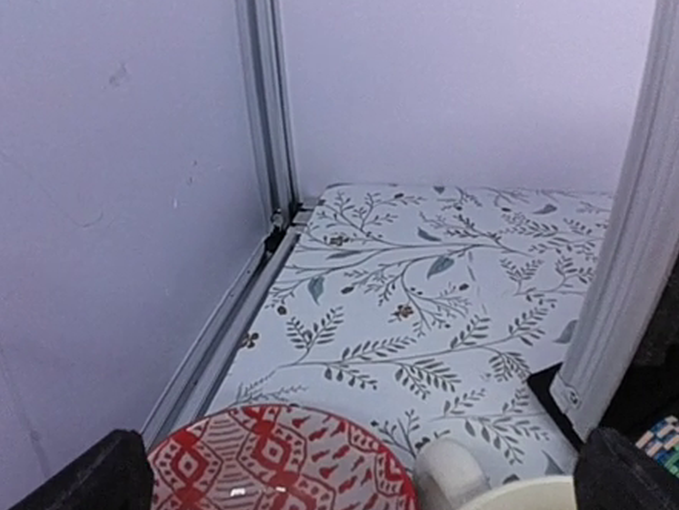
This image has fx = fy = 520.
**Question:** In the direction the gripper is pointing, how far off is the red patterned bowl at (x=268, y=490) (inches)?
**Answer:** Roughly 2.9 inches.

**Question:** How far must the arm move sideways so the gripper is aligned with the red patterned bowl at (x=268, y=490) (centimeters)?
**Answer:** Left 4.4 centimeters.

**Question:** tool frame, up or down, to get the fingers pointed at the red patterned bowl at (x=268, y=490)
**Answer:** Down.

